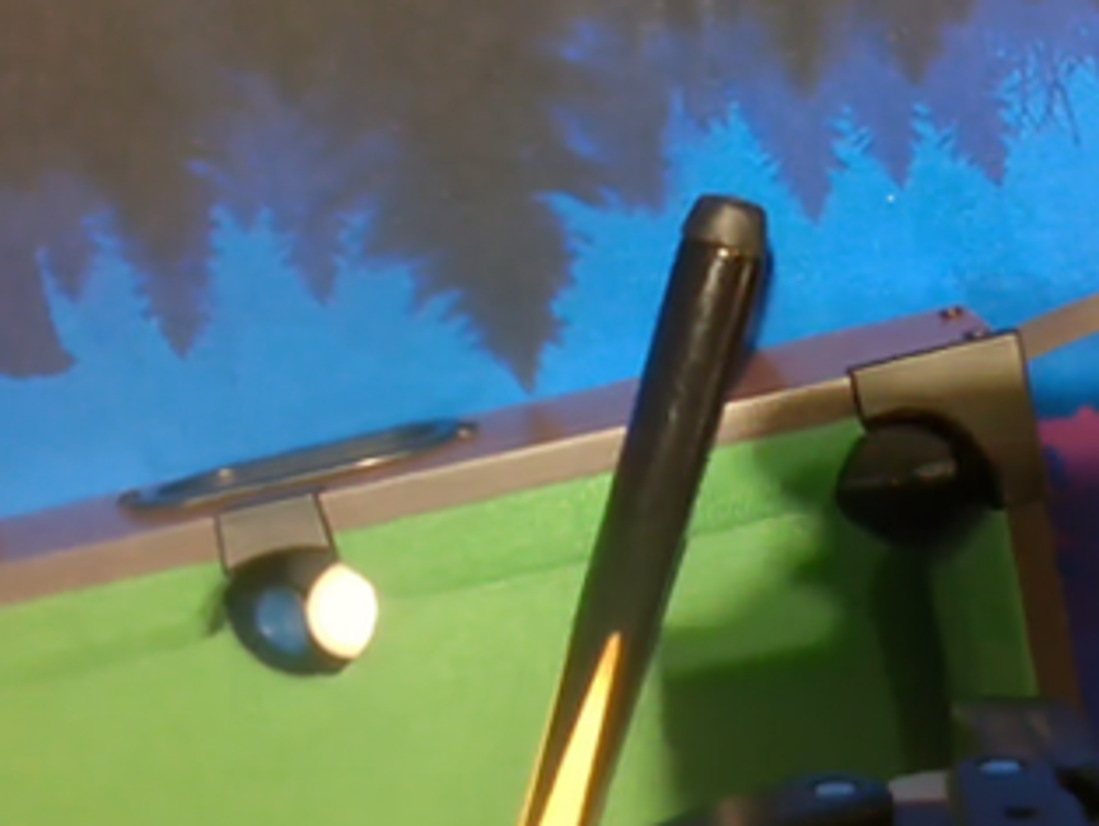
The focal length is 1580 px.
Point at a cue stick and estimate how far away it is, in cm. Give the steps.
Location: (712, 292)
Edge pixels: (600, 535), (681, 558)
Apparent span = sqrt((681 - 600)**2 + (558 - 535)**2) = 84 px
Real span ~ 1.8 cm
Depth = focal length * real span / apparent span = 1580 * 1.8 / 84 = 33.9 cm
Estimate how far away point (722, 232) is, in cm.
32.8
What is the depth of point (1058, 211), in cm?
41.6
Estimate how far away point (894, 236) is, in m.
0.417
